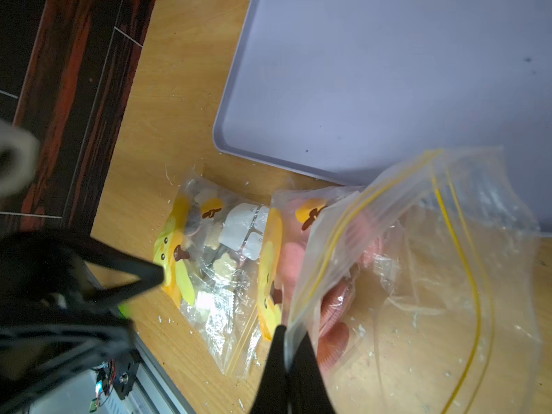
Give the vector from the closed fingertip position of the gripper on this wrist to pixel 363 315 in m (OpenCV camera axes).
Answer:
(0.074, 0.040, 0.108)

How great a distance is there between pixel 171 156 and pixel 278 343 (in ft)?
1.357

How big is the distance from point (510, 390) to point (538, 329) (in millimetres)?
41

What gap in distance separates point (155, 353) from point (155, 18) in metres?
0.664

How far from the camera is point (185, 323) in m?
0.340

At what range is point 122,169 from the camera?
1.755 feet

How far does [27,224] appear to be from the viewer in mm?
563

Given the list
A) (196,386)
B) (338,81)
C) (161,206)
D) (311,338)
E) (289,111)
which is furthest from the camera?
(161,206)

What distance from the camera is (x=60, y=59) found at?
53.0 centimetres

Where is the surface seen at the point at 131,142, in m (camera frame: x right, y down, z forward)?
(-0.321, -0.135, 0.526)

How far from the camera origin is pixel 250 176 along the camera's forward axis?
0.305 metres

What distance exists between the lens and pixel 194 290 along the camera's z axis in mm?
274

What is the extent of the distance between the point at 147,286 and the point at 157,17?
24.43 inches

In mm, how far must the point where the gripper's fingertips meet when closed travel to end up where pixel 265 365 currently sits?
27

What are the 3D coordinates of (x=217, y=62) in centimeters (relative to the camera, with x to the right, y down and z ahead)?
(-9.6, -22.4, 38.5)

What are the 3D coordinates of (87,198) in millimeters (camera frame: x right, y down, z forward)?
(-501, -21, 634)

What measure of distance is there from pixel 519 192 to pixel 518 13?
129 mm

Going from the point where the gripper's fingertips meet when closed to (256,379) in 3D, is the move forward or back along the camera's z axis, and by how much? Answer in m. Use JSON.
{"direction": "back", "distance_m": 0.028}

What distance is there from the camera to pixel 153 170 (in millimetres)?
455

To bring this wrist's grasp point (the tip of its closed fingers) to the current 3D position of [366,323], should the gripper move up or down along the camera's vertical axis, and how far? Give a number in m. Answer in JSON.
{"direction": "down", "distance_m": 0.046}

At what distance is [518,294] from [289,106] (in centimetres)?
25.9

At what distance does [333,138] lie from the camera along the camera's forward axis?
0.242m

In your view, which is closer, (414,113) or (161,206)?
(414,113)

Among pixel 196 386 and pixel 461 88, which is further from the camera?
pixel 196 386

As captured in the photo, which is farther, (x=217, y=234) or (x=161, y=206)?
(x=161, y=206)

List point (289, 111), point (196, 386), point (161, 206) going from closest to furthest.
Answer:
point (289, 111) → point (196, 386) → point (161, 206)

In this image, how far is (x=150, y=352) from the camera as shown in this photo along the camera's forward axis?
0.379m
